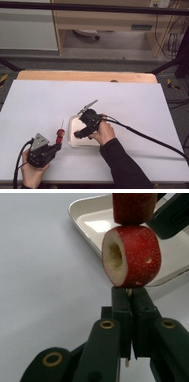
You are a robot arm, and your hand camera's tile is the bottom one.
* **the thin wooden skewer at pixel 128,291 z-depth (meters):** 0.09
* **depth to pixel 126,257 (meters):** 0.07
* **range to pixel 184,287 (meters):** 0.17
